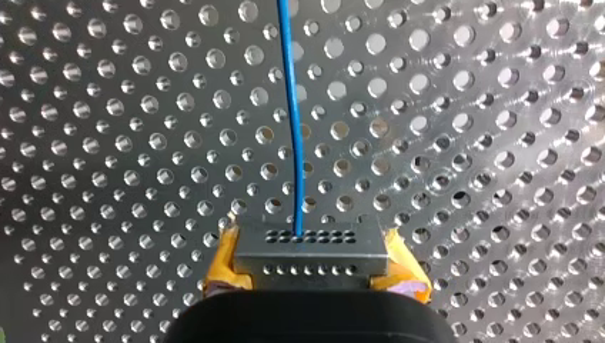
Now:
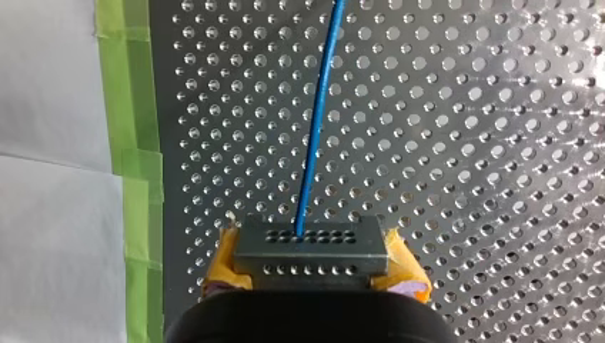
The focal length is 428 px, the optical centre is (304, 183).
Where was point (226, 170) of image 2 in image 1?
[26, 97]
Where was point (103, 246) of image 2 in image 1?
out of view
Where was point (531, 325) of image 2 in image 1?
[501, 257]
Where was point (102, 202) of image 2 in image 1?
out of view
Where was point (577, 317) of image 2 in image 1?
[565, 237]
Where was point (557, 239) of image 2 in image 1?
[524, 122]
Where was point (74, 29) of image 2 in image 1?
out of view
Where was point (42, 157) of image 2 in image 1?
out of view
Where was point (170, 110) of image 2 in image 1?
out of view
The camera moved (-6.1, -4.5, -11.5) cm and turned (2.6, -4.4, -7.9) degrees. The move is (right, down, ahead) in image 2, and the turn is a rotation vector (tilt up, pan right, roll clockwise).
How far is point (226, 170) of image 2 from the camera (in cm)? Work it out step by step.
Match in image 1: (26, 97)
Lens distortion: small
With the camera's turn undone = (26, 97) rotated by (-2.6, 4.4, 7.9) degrees = (85, 87)
Disparity in x = 85 - 226 = -141 px
Pixels from centre = 85 - 304 = -219 px
Depth = (focal length * move right - pixels from centre * move ahead) / disparity = (428 * (-6.1) - (-219) * (-11.5)) / (-141) = (-2610.8 - 2518.5) / (-141) = -5129.3 / (-141) = 36.4 cm
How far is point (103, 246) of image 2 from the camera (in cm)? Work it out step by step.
Match in image 1: out of view, so can't triangulate
Estimated depth ~ 42.4 cm
